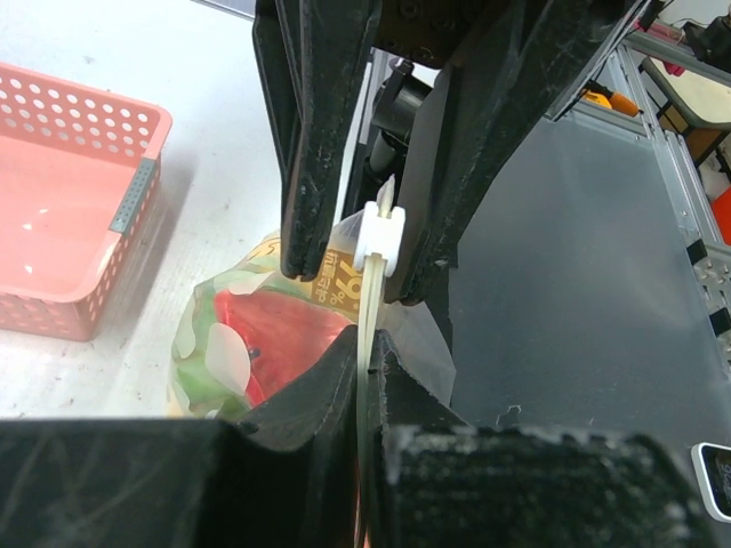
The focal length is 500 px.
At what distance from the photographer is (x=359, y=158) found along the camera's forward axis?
59.1cm

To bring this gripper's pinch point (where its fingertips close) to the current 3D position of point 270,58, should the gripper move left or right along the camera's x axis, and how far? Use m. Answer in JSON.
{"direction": "left", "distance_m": 0.027}

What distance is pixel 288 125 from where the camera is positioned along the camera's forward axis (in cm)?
13.3

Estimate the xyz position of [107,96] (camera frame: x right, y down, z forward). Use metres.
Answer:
(-0.226, -0.156, 0.443)

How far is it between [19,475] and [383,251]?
3.33 inches

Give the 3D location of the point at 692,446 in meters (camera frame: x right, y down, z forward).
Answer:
(0.358, 0.189, 0.519)

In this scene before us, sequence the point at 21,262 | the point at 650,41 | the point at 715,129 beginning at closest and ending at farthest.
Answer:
the point at 21,262
the point at 650,41
the point at 715,129

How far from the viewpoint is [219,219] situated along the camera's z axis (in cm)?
50.5

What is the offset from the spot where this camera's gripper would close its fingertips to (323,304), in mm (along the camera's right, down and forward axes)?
(-17, -7, 38)

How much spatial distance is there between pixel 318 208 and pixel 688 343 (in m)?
0.655

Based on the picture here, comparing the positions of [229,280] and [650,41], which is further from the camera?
[650,41]

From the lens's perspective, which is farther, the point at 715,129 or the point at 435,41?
the point at 715,129

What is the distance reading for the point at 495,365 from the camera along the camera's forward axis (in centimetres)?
50.4

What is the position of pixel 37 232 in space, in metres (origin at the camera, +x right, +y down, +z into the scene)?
(-0.288, -0.036, 0.442)

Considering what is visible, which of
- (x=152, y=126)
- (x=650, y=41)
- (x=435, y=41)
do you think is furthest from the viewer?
(x=650, y=41)

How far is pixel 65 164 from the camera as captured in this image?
19.17 inches

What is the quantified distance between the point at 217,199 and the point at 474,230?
0.300 meters

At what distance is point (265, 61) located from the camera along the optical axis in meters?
0.136

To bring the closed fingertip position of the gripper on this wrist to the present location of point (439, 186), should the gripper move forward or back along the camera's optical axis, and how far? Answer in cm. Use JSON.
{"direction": "back", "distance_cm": 2.7}

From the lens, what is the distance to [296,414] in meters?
0.082

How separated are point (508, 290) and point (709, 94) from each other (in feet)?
6.516

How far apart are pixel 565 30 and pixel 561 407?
1.542 feet

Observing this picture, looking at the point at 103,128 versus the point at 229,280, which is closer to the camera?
the point at 229,280

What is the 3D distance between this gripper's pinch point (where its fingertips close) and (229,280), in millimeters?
66

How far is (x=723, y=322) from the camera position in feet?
2.063

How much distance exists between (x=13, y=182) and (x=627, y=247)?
2.368ft

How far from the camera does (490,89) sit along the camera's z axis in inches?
4.23
